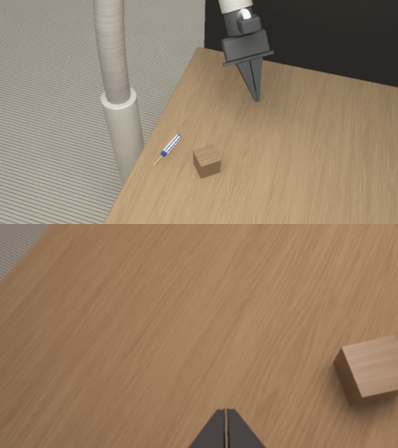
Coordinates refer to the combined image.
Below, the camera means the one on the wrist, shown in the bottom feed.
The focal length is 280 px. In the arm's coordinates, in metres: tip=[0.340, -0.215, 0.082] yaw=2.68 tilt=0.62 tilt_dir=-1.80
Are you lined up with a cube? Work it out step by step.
Cube: at (373, 370)
Where the gripper would land if lowered straight down: (248, 434)
Gap right in the picture ≈ 0.111 m
Gap up in the picture ≈ 0.045 m
Picture right, in the arm's axes = (cos(yaw), sin(yaw)) = (cos(2.68), sin(2.68)) = (-0.895, 0.445)
Picture up, in the arm's axes = (-sin(yaw), cos(yaw)) = (-0.445, -0.895)
Move = gap right × picture right + gap up × picture up = 0.111 × (-0.895, 0.445) + 0.045 × (-0.445, -0.895) = (-0.119, 0.009) m
Target = tip + move = (0.340, -0.215) + (-0.119, 0.009) = (0.221, -0.206) m
Distance to move = √((-0.119)² + 0.009²) = 0.119 m
Lined up (within 0.02 m)? 0.119 ≥ 0.02, so no
